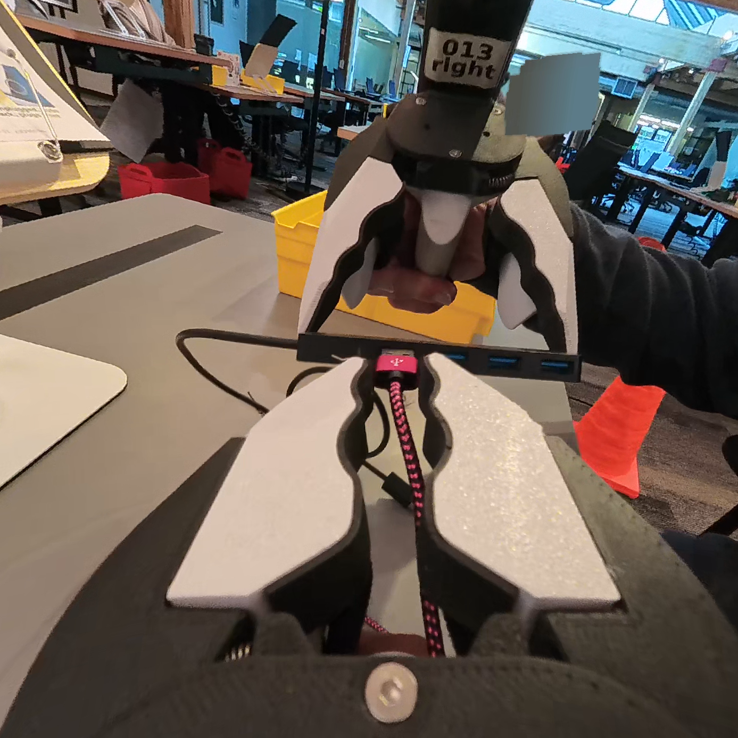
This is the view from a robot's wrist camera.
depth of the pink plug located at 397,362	13.6 cm
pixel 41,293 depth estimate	48.5 cm
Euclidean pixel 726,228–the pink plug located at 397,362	467.3 cm
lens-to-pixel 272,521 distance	7.4 cm
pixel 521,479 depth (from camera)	8.0 cm
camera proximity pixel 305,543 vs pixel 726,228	Pixel 305,543
